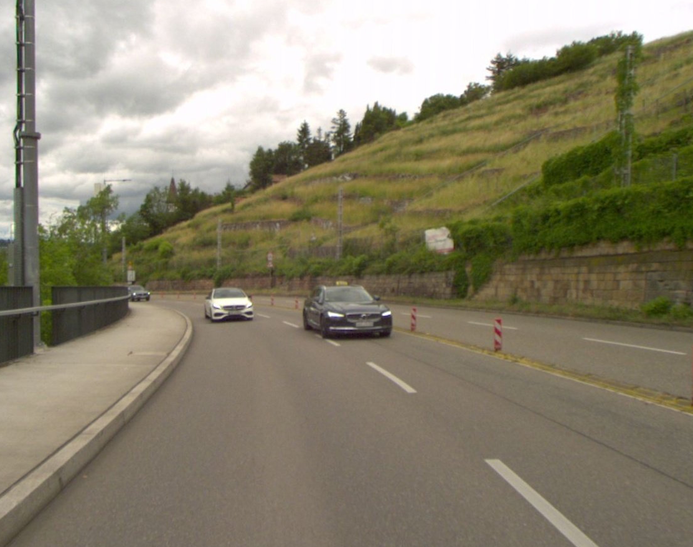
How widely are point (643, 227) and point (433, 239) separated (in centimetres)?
1595

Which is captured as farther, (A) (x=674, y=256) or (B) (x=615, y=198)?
(B) (x=615, y=198)

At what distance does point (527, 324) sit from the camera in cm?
2038

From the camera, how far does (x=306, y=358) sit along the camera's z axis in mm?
12989

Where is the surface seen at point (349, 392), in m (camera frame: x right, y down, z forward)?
(0.00, 1.89, 9.00)

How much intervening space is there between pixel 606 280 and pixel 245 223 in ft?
211

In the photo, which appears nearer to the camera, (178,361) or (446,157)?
(178,361)

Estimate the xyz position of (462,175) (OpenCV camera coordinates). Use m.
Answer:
(11.43, -9.98, 59.97)

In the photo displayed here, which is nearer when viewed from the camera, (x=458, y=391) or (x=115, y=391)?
(x=115, y=391)

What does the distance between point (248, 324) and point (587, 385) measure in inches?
598

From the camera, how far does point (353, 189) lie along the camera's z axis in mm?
71658

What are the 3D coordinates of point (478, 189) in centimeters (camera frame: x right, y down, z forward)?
(1058, -691, 4852)

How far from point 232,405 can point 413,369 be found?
4.42 metres

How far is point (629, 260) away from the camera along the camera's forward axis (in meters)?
18.8

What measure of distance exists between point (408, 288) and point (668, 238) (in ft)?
58.1

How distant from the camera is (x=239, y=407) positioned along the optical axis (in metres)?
7.57

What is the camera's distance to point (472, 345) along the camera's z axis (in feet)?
48.1

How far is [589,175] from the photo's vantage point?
24891 millimetres

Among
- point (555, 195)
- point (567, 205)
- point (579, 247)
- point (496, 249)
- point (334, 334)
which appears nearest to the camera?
point (334, 334)

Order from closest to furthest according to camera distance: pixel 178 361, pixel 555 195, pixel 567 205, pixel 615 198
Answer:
1. pixel 178 361
2. pixel 615 198
3. pixel 567 205
4. pixel 555 195

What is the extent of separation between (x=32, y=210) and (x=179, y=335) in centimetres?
683

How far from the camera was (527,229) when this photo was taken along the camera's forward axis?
2398cm

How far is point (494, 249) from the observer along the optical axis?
88.8 ft
